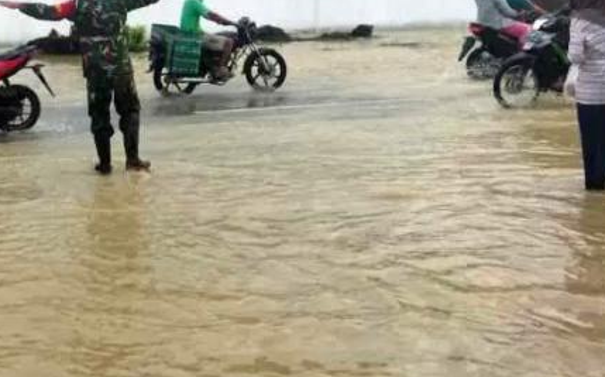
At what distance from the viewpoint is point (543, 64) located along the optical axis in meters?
13.1

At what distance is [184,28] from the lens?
570 inches

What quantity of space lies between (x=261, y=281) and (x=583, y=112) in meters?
3.24

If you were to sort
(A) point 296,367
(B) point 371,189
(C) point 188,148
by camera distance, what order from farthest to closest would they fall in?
(C) point 188,148 > (B) point 371,189 > (A) point 296,367

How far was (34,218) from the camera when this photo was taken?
25.1ft

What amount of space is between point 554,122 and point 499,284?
6.37 m

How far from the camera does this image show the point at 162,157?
10.1 m

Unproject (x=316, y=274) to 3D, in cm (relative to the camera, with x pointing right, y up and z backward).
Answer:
(8, -46, -617)

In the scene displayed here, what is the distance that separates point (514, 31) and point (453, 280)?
926 cm

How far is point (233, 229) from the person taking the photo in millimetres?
7279

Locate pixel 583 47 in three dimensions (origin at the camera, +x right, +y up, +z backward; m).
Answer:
(1.96, 0.98, -8.02)

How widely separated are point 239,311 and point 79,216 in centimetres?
246

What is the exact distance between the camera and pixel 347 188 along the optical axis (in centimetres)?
852

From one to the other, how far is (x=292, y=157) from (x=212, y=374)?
17.7 ft

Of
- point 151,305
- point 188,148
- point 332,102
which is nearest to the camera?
point 151,305

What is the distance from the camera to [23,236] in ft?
23.5

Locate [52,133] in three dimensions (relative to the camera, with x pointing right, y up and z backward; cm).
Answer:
(-259, 57, -1181)

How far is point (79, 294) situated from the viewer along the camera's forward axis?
590 cm

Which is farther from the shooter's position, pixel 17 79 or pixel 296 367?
pixel 17 79

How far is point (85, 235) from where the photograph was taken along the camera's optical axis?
23.6 feet

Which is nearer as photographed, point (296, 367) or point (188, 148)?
point (296, 367)

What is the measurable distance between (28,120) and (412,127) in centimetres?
390

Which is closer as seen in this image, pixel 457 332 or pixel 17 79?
pixel 457 332
